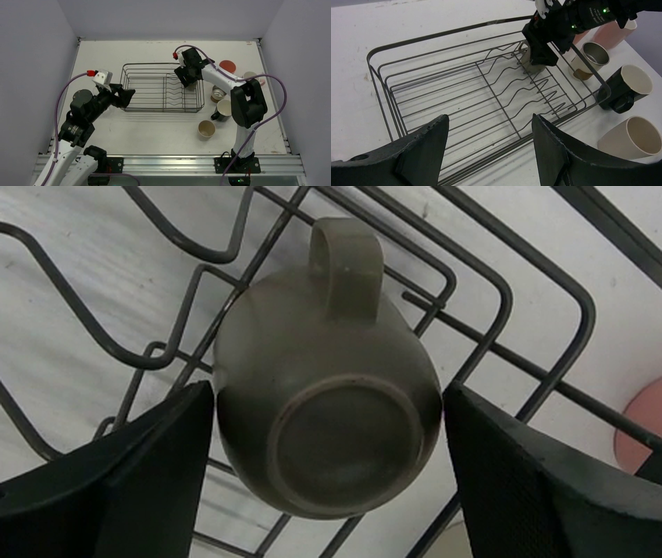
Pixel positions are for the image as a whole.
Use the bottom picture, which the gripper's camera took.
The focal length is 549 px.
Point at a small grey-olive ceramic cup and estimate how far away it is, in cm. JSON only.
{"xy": [324, 372], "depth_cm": 11.5}
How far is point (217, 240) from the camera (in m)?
0.185
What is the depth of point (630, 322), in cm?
22.7
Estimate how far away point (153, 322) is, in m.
0.191
